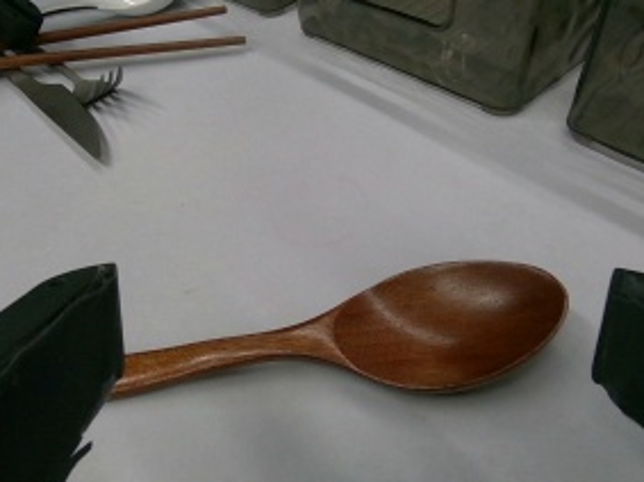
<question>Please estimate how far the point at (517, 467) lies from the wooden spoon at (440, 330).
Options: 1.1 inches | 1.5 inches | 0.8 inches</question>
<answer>1.5 inches</answer>
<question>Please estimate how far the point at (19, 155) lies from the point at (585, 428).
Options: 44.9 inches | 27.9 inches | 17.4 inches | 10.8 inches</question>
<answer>10.8 inches</answer>
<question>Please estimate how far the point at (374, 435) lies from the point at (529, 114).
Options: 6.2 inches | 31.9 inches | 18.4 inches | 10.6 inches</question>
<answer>6.2 inches</answer>
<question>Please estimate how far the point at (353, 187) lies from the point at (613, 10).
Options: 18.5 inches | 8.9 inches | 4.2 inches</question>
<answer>4.2 inches</answer>
